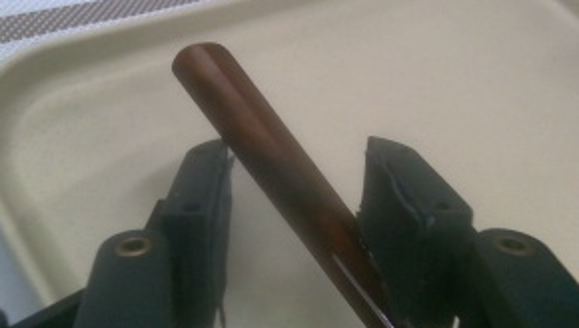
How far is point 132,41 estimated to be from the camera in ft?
0.47

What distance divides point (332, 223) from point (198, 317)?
0.110 feet

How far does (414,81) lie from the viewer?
20.5cm

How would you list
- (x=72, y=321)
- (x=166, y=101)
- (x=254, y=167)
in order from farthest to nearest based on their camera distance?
(x=166, y=101) > (x=254, y=167) > (x=72, y=321)

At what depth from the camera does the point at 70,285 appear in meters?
0.10

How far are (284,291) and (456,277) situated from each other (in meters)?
0.06

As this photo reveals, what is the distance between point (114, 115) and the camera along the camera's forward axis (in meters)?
0.13

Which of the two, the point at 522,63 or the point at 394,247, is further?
the point at 522,63

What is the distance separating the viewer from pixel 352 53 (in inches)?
7.76

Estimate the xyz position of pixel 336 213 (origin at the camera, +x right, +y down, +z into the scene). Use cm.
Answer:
(1.0, 1.0, 9.3)

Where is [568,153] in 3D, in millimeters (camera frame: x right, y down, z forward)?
(136, -6, 222)

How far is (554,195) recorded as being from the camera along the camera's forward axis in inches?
7.83

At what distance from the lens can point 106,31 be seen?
13.6 cm

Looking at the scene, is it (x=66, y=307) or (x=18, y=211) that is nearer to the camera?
(x=66, y=307)

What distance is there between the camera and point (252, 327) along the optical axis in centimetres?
11.4

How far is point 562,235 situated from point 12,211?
0.649 feet

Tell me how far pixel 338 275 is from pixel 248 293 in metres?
0.04

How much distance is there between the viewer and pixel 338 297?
0.13m

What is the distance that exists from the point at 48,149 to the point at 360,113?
0.376 ft

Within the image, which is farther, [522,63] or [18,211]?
[522,63]

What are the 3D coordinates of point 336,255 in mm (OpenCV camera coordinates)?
(10, 19, 93)

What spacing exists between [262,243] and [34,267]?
6.0 centimetres

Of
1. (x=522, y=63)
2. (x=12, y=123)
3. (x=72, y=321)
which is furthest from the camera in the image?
(x=522, y=63)
